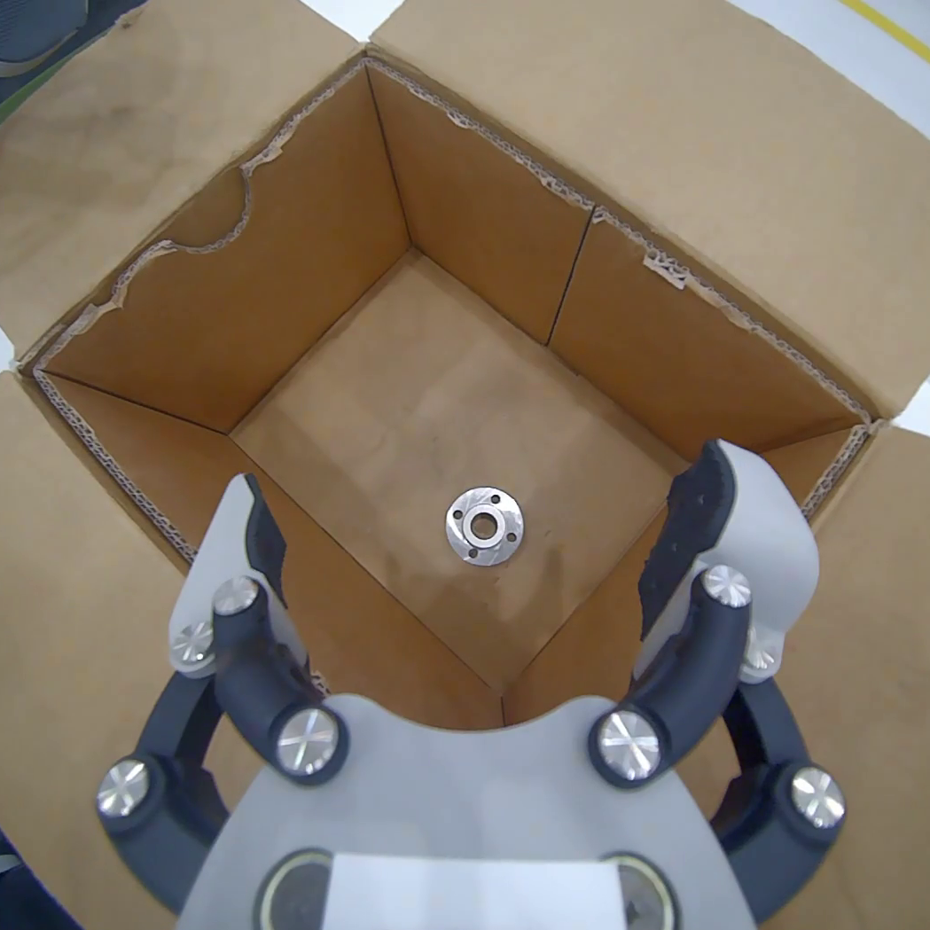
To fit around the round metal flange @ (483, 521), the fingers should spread 0.056 m.
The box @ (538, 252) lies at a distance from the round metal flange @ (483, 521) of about 0.185 m.
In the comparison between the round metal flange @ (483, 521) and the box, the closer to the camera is the box.
